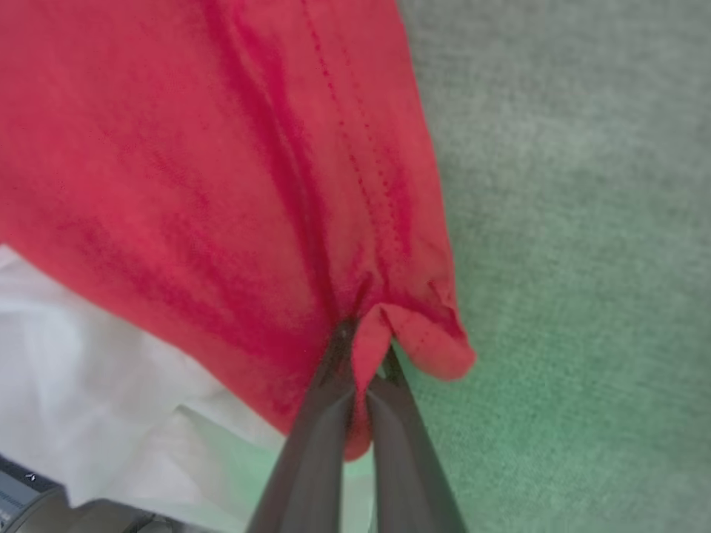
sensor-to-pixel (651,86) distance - 72 mm
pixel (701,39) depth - 67 mm
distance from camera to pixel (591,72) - 73 mm
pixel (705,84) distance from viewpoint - 69 mm
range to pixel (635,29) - 70 mm
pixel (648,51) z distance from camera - 71 mm
